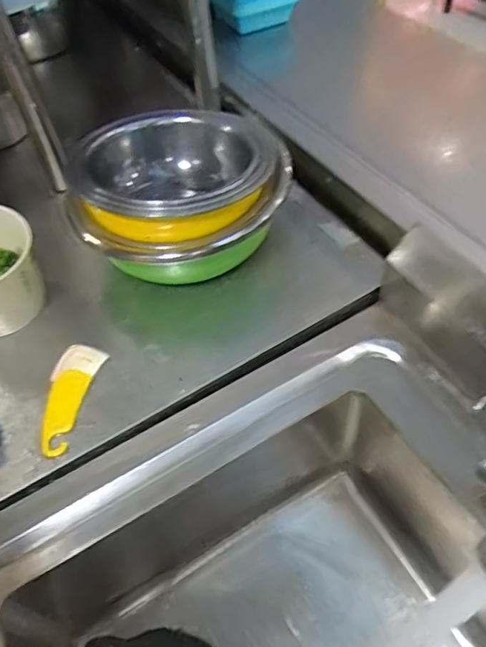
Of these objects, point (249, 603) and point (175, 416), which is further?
point (249, 603)

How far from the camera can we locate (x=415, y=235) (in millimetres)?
578

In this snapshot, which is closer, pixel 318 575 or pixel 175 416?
pixel 175 416

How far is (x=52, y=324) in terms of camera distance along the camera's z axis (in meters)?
0.658

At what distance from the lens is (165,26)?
1.034 metres

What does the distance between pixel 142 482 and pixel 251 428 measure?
0.122 metres

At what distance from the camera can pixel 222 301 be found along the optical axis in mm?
659

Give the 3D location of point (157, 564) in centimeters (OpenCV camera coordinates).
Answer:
(-10.6, 29.5, 68.0)

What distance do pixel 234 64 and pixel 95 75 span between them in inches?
12.25

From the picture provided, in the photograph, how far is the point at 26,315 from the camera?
635 mm

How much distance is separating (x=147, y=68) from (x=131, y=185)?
56.7 centimetres

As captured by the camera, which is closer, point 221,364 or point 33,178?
point 221,364

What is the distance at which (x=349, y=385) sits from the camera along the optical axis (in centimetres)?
60.6

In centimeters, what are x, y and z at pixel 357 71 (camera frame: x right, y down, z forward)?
(28.1, -61.9, 130.3)

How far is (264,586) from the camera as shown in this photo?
687 mm

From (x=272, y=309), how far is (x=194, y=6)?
0.483 m

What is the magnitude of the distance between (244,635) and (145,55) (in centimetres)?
103.3

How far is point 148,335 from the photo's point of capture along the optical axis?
0.636 metres

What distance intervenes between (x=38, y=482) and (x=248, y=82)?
834 mm

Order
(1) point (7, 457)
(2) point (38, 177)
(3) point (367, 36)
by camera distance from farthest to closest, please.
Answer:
(3) point (367, 36) > (2) point (38, 177) > (1) point (7, 457)

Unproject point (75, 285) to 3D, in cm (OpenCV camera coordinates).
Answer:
(-21.4, -4.9, 68.1)

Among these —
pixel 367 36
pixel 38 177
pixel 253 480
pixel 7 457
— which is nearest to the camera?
pixel 7 457

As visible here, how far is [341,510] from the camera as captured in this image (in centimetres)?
73.0
